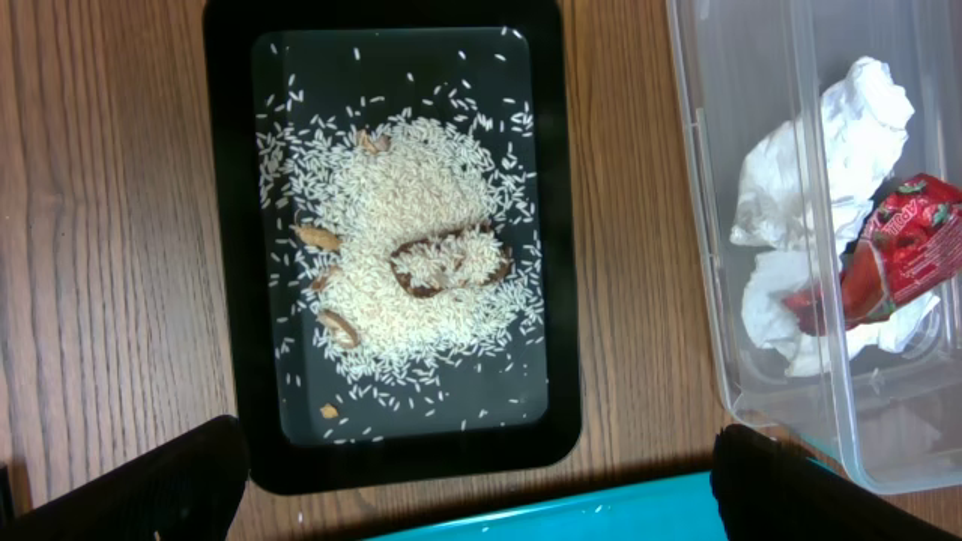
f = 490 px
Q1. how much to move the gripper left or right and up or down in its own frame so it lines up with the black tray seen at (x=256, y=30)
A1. left: 0.131 meters / up: 0.075 meters

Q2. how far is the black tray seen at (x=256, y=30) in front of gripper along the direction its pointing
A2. 0.242 meters

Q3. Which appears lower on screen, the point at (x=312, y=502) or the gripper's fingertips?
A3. the point at (x=312, y=502)

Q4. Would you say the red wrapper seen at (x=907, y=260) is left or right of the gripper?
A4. right

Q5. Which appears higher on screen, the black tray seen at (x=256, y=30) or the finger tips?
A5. the black tray seen at (x=256, y=30)

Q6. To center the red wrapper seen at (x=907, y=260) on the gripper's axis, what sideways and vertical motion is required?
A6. right: 0.265 meters / down: 0.054 meters

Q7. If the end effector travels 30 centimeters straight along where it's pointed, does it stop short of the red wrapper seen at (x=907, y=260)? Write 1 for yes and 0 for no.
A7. 0

